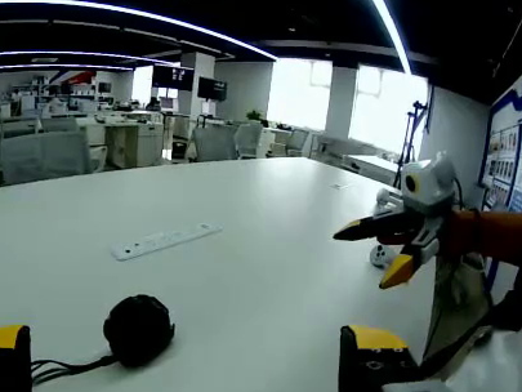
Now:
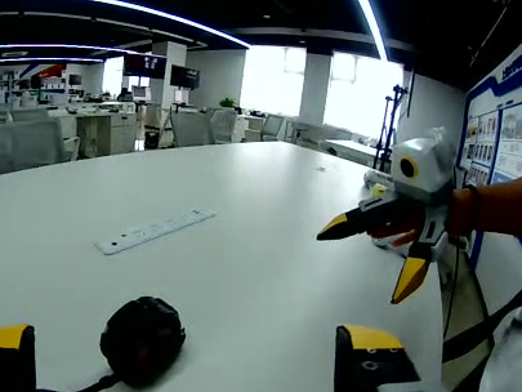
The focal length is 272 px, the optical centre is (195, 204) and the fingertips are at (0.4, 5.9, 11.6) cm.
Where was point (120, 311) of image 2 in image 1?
[120, 304]
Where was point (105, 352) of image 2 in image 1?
[107, 336]
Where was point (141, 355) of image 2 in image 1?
[135, 341]
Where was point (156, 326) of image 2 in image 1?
[150, 319]
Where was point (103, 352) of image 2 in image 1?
[106, 336]
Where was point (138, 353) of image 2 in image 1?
[133, 340]
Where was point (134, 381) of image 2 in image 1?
[129, 362]
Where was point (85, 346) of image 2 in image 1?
[92, 332]
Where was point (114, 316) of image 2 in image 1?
[115, 307]
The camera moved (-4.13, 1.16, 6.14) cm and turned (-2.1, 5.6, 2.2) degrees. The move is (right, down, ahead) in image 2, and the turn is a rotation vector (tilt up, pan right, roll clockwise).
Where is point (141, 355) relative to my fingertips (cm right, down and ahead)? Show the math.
In image 1: (135, 341)
Lens distortion: large, but it mostly cancels out here
Corrected for the turn = (135, 341) rotated by (2.1, -5.6, -2.2) degrees = (113, 335)
Disparity in x = 113 - 141 = -28 px
Pixels from centre = 113 - 195 = -82 px
Depth = (focal length × move right - pixels from centre × move ahead) / disparity = (272 × (-4.13) - (-82) × 6.14) / (-28) = (-1123.36 - (-503.48)) / (-28) = -619.88 / (-28) = 22.1 cm
Right of the camera ≈ -5.0 cm
Down from the camera ≈ 14.0 cm
From the fingertips = (right, down, depth) - fingertips = (-5.0, 14.0, 22.1) - (0.4, 5.9, 11.6) = (-5.4, 8.1, 10.5) cm
Would the fingertips close on that exact spot? no
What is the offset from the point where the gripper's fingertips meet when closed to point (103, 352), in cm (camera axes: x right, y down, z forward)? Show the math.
In image 1: (106, 336)
Lens distortion: large, but it mostly cancels out here
Corrected for the turn = (106, 336) rotated by (2.1, -5.6, -2.2) degrees = (83, 332)
Disparity in x = 83 - 103 = -20 px
Pixels from centre = 83 - 195 = -112 px
Depth = (focal length × move right - pixels from centre × move ahead) / disparity = (272 × (-4.13) - (-112) × 6.14) / (-20) = (-1123.36 - (-687.68)) / (-20) = -435.68 / (-20) = 21.8 cm
Right of the camera ≈ -8.6 cm
Down from the camera ≈ 13.9 cm
From the fingertips = (right, down, depth) - fingertips = (-8.6, 13.9, 21.8) - (0.4, 5.9, 11.6) = (-9.0, 8.0, 10.2) cm
Would the fingertips close on that exact spot? no
